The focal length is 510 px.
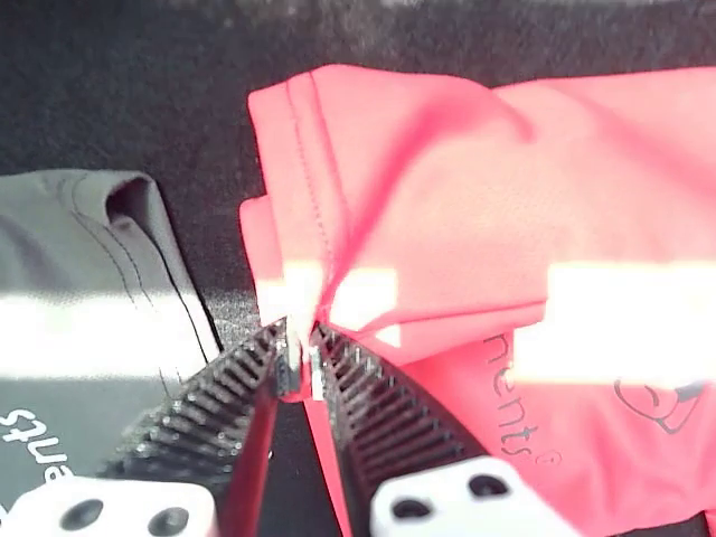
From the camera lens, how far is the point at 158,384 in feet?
0.64

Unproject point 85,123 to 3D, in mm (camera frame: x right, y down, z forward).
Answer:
(-84, -44, 166)

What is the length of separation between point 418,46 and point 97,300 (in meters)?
0.14

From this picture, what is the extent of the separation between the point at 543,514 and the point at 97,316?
0.17 meters

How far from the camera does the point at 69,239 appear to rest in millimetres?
177

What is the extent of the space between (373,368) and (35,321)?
143mm

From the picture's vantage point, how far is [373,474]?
82 millimetres

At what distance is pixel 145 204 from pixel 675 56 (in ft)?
0.58

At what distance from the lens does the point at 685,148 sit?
0.15 metres

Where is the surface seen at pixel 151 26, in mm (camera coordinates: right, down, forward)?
(-59, -71, 156)

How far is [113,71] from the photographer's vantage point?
6.33 inches

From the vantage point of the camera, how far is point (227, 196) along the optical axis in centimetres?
17.2

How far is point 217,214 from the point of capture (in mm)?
173

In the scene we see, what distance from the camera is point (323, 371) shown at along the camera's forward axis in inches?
4.58

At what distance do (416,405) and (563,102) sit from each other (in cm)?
10.4

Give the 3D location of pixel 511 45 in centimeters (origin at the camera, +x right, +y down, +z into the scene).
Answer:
(5.1, -6.6, 15.7)

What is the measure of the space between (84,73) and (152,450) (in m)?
0.13

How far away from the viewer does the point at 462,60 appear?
15.9cm
